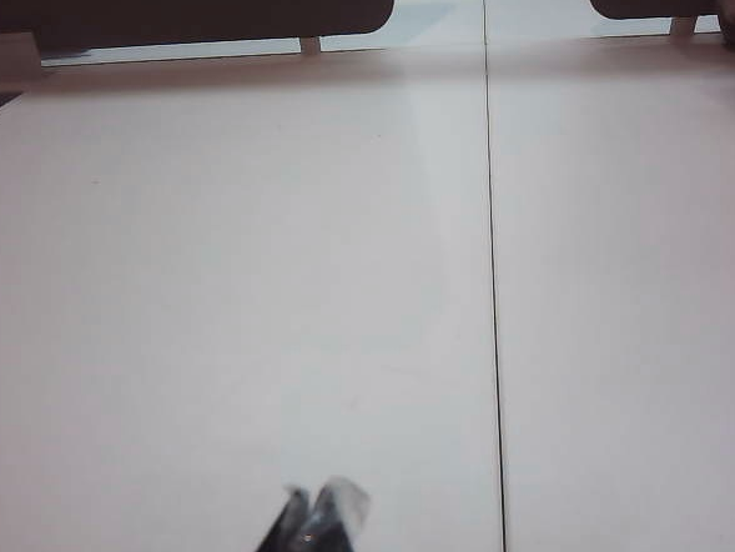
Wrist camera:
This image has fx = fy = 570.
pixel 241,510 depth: 0.219 metres.
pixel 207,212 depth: 0.399 metres.
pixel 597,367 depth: 0.257 metres.
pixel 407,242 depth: 0.348 metres.
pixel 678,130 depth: 0.432 metres.
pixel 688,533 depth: 0.196 metres.
